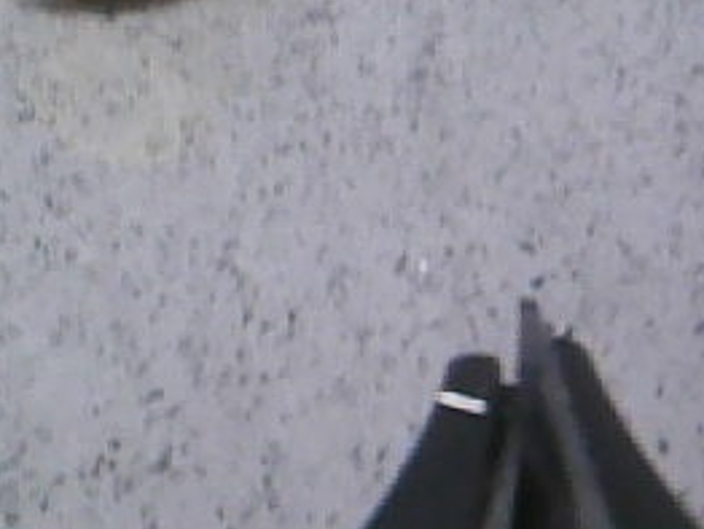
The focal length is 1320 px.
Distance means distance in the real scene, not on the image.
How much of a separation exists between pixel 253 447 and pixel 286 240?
0.149 feet

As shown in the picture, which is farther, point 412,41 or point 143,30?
point 143,30

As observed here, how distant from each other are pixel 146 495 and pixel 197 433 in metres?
0.012

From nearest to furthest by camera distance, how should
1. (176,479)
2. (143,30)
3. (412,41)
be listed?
(176,479), (412,41), (143,30)

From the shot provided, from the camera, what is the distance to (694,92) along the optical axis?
0.812 feet

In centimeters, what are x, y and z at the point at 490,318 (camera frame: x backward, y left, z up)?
(-21.1, -2.2, -0.9)

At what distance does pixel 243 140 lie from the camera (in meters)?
0.259

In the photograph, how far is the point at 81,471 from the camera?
0.202m

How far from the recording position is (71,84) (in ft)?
0.932

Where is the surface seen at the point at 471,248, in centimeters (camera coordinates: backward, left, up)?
(-22.4, -2.0, 0.3)

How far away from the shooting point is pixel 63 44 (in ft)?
0.976

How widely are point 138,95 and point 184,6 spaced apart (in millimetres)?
36

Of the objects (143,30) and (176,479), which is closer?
(176,479)

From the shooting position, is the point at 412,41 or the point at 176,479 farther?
the point at 412,41

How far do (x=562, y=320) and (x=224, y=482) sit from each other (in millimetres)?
56

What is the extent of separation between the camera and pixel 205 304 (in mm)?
225

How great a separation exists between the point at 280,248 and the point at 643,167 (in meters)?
0.066

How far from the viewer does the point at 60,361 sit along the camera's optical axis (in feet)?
0.724

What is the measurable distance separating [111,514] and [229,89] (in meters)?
0.105

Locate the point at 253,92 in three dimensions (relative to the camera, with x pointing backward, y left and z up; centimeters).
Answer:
(-27.2, 2.0, 3.5)

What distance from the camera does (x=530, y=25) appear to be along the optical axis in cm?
27.5

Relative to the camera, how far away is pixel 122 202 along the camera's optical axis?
25.0 cm

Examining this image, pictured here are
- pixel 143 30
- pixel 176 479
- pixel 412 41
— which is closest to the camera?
pixel 176 479
